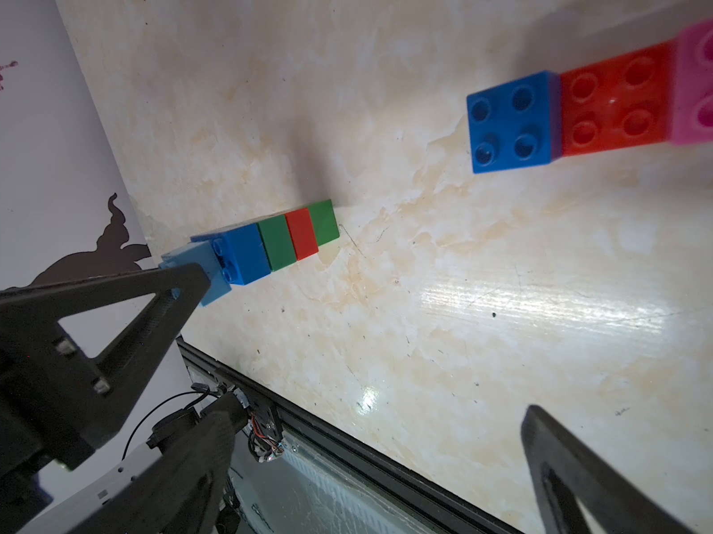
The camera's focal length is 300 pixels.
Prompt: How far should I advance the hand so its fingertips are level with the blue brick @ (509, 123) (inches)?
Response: Counting only the direction the gripper points, the blue brick @ (509, 123) is ahead of the jaw tips by 2.7in.

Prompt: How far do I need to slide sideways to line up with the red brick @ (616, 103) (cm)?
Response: Measured left/right from the fingertips, the red brick @ (616, 103) sits 9.1cm right.

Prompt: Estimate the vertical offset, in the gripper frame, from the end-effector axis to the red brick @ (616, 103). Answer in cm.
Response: In the end effector's frame, the vertical correction needed to align with the red brick @ (616, 103) is 8.6cm up.

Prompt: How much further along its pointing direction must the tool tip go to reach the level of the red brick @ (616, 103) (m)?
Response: In the gripper's forward direction, the gap from the tips to the red brick @ (616, 103) measures 0.065m.

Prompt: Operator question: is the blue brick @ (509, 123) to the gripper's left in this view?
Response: No.

